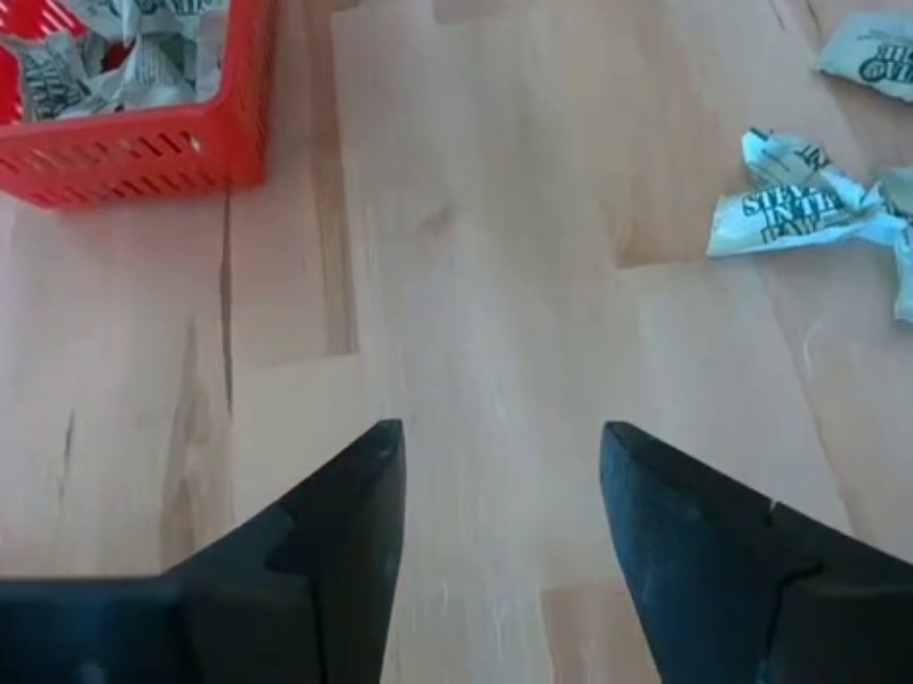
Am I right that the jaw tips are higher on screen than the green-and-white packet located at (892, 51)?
No.
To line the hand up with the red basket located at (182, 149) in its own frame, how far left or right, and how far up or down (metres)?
Left by 0.095 m and up by 0.044 m.
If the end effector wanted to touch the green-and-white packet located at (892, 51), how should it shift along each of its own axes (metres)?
Right by 0.143 m, up by 0.075 m and forward by 0.141 m.
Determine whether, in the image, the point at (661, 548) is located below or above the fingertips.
Below.
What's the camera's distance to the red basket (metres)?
0.201 m.
